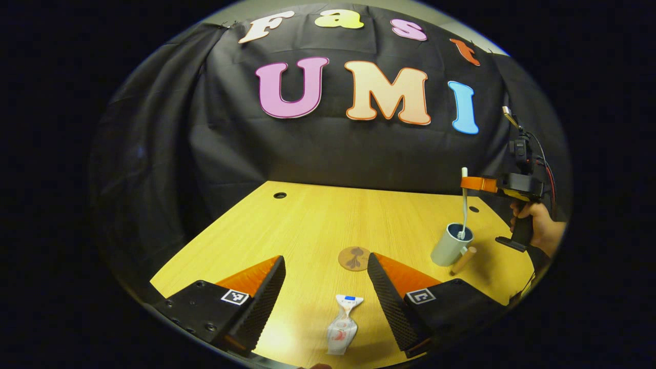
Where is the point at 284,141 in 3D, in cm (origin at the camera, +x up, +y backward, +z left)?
(21.9, -64.0, 18.2)

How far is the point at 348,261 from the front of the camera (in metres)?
0.328

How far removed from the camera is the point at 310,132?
0.615 meters

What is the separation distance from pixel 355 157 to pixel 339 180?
0.139 meters

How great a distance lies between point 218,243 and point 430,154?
33.19 inches

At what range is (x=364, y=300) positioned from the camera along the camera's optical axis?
0.228 m

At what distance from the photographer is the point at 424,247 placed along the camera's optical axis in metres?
0.351

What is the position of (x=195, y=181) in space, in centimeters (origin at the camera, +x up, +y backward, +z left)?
(3.6, -67.1, 71.8)

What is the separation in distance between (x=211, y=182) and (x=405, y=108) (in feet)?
3.194

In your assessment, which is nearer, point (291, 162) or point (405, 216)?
point (405, 216)

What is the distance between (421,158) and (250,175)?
77.8 centimetres

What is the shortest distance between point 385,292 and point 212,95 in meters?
0.923

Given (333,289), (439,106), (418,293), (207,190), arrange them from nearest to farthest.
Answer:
(418,293), (333,289), (439,106), (207,190)

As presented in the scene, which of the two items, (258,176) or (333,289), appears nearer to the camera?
(333,289)

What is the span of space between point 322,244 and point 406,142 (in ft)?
1.783

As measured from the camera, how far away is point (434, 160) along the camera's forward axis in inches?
23.82

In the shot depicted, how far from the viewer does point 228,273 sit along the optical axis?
25.6 centimetres

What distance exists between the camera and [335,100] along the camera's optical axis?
0.540 meters

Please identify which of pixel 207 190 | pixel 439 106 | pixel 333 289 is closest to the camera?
pixel 333 289

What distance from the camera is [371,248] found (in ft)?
1.199

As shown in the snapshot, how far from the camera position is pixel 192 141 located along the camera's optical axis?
0.584m

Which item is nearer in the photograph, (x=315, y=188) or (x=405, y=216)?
(x=405, y=216)

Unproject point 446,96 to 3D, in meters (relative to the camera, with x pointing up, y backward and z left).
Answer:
(0.449, -0.462, -0.511)
